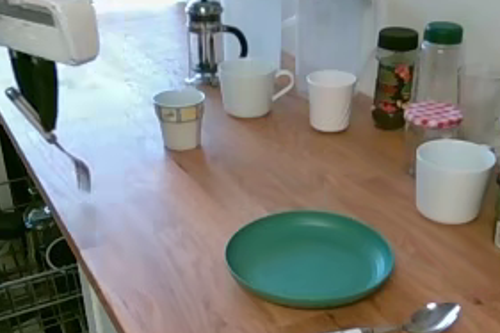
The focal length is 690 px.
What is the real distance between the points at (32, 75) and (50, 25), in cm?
9.1
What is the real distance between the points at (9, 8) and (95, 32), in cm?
11.2
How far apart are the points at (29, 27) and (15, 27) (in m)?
0.028
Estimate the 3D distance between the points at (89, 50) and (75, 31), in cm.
2.7
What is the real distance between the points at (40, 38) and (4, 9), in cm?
6.6
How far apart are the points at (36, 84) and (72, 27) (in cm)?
11.9
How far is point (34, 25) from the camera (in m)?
0.756
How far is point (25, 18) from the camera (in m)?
0.761
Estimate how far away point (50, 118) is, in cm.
84.2
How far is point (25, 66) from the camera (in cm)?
81.3
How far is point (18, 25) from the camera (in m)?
0.774
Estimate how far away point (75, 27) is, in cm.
72.7
